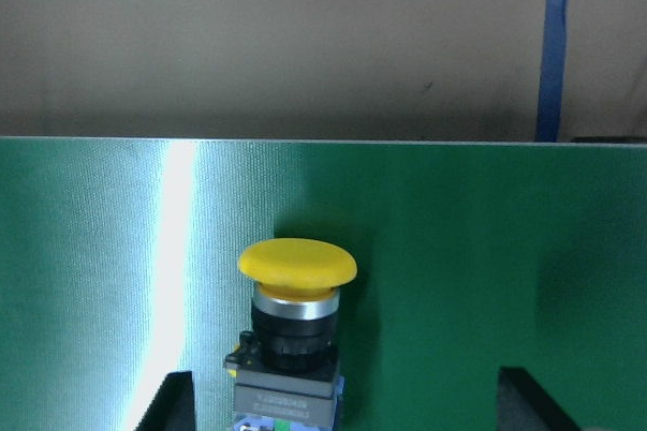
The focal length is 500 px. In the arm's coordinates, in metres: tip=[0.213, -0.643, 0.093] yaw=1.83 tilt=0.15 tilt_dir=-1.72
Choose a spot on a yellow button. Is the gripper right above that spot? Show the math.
Yellow button: at (293, 268)
Going straight down, the gripper lands at: (344, 368)
Gap right in the image ≈ -0.015 m
Gap up in the image ≈ 0.036 m
Image right, in the arm's axes = (cos(yaw), sin(yaw)) = (cos(1.83), sin(1.83)) = (-0.256, 0.967)
Image up, in the arm's axes = (-sin(yaw), cos(yaw)) = (-0.967, -0.256)
Move = gap right · image right + gap up · image up = -0.015 · (-0.256, 0.967) + 0.036 · (-0.967, -0.256) = (-0.031, -0.024) m
Goal = tip + move = (0.213, -0.643) + (-0.031, -0.024) = (0.182, -0.667) m
Distance to move = √((-0.031)² + (-0.024)²) = 0.039 m
Lined up (within 0.02 m)? 0.039 ≥ 0.02, so no
